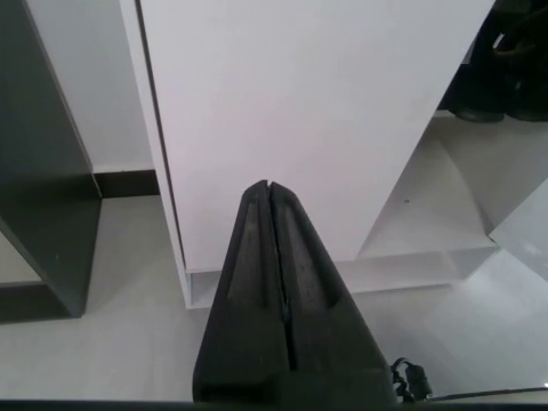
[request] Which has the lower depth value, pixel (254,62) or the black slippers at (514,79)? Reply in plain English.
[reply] Between pixel (254,62) and the black slippers at (514,79), the one more in the foreground is pixel (254,62).
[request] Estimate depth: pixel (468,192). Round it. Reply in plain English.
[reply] From the viewpoint of this photo, pixel (468,192) is 25 inches away.
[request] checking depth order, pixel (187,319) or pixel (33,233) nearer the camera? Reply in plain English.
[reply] From the camera's viewpoint, the closer of pixel (187,319) and pixel (33,233) is pixel (33,233).
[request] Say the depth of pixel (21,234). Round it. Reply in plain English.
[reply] Pixel (21,234) is at a depth of 15 inches.
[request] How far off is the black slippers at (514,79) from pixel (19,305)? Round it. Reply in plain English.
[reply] Going straight from pixel (19,305) to the black slippers at (514,79) covers 29 inches.
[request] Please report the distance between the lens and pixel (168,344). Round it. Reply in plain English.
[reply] The camera is separated from pixel (168,344) by 22 inches.
